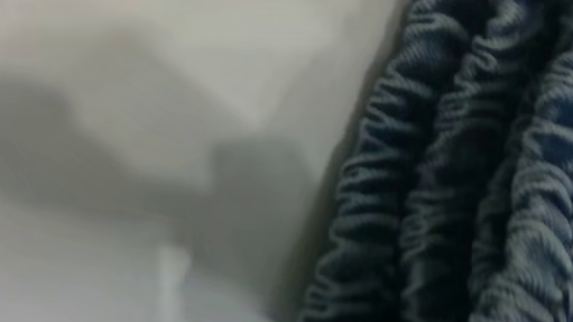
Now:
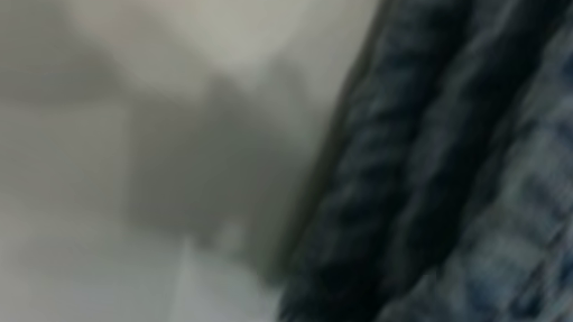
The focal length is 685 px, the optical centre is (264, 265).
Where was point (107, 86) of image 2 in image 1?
[226, 196]
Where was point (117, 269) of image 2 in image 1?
out of view
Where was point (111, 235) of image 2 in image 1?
[223, 309]
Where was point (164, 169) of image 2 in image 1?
[263, 257]
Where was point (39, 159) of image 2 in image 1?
[177, 251]
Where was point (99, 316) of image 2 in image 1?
out of view
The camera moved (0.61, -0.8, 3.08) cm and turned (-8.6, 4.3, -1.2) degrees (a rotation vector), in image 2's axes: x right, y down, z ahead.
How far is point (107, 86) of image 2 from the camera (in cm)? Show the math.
Same point in image 1: (226, 196)
Lens distortion: small
Corrected for the turn = (226, 196) rotated by (8.6, -4.3, 1.2) degrees = (175, 87)
Disparity in x = 175 − 107 = 68 px
Pixels from centre = 175 − 264 = -89 px
Depth = (focal length × move right − pixels from centre × move ahead) / disparity = (685 × 0.61 − (-89) × 3.08) / 68 = (417.85 − (-274.12)) / 68 = 691.97 / 68 = 10.2 cm
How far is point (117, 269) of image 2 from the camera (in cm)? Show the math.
Same point in image 1: out of view, so can't triangulate
Depth by eye ≈ 12.4 cm
